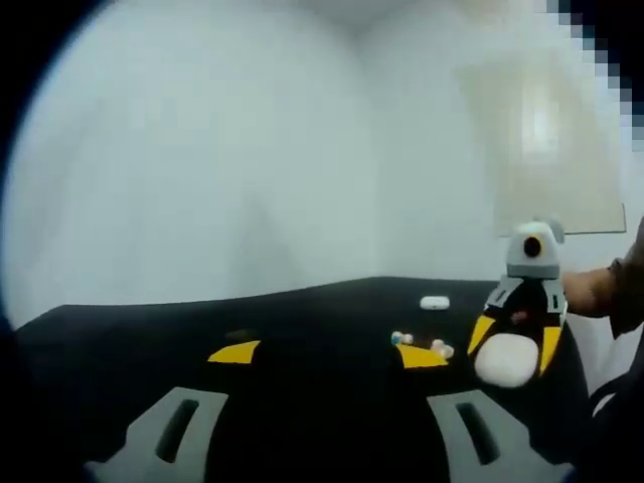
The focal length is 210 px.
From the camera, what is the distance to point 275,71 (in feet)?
1.755

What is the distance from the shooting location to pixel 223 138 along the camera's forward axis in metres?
0.477

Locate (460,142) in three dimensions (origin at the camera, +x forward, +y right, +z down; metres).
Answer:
(0.566, 0.453, -0.367)

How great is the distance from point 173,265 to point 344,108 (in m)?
0.820

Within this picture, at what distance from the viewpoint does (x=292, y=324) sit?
329mm

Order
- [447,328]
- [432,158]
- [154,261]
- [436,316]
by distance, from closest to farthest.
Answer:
1. [447,328]
2. [436,316]
3. [154,261]
4. [432,158]

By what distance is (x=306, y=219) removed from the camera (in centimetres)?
65.8

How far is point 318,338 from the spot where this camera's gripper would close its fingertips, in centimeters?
16.1

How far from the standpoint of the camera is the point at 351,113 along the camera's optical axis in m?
0.756

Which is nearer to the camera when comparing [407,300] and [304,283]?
[407,300]

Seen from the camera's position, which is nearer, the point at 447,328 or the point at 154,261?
the point at 447,328

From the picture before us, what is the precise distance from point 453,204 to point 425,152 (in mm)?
223

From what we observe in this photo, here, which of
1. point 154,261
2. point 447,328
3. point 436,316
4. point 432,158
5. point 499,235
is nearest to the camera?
point 447,328

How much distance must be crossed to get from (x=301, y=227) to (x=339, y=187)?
212 mm

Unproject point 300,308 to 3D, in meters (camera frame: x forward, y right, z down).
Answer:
(0.426, -0.060, 0.124)

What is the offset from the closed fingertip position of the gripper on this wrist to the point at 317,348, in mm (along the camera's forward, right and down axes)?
(115, -12, 72)

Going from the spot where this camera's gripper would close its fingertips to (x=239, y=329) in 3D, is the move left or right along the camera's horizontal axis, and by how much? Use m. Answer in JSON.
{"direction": "left", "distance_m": 0.137}

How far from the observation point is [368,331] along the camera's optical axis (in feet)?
0.942

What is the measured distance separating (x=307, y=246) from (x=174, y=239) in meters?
0.395

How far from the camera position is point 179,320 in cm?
30.0

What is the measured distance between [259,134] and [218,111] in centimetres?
14.9

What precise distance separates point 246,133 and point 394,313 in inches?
23.37

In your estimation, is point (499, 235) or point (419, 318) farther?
point (499, 235)

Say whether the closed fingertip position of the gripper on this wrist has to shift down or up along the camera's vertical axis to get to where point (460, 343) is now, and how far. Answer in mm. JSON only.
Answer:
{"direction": "down", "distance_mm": 64}

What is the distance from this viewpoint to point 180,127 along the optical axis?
0.394 metres

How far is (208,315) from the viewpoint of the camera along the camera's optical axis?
35.4 cm

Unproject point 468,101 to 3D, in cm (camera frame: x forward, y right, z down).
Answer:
(49.6, 49.6, -52.6)
